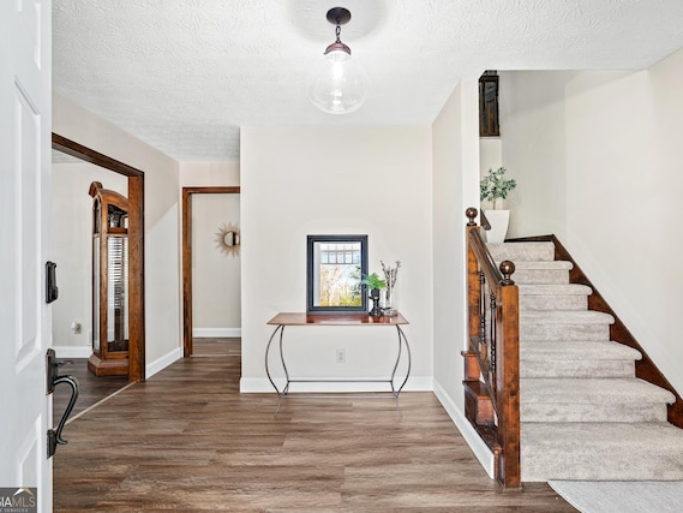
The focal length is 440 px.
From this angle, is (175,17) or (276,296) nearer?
(175,17)

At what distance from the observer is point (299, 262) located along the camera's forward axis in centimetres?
416

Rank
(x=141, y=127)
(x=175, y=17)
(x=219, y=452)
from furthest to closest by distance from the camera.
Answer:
(x=141, y=127) > (x=219, y=452) > (x=175, y=17)

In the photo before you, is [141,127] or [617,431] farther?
[141,127]

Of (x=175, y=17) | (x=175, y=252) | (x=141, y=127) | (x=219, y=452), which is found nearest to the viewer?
(x=175, y=17)

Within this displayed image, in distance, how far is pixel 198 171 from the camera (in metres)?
5.44

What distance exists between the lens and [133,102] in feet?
11.4

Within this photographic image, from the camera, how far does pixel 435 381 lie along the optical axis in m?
4.03

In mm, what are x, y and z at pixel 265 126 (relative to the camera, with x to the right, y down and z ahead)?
(-712, -1221, 4138)

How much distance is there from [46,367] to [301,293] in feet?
10.2

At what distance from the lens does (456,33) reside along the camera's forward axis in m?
2.40

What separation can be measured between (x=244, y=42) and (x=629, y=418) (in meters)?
3.27

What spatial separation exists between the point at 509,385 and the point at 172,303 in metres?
4.09

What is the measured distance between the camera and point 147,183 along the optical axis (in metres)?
4.67

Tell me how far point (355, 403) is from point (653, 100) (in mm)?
3109

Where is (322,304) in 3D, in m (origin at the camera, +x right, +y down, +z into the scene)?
(-0.18, 0.45, 4.11)

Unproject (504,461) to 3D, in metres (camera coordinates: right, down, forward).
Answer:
(0.87, 1.10, 2.34)

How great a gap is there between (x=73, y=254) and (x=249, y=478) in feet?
15.0

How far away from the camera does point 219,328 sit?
7.04m

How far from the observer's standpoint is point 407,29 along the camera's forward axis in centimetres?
236

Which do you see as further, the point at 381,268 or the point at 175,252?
the point at 175,252

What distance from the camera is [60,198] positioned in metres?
5.70

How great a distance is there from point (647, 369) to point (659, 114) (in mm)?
1681
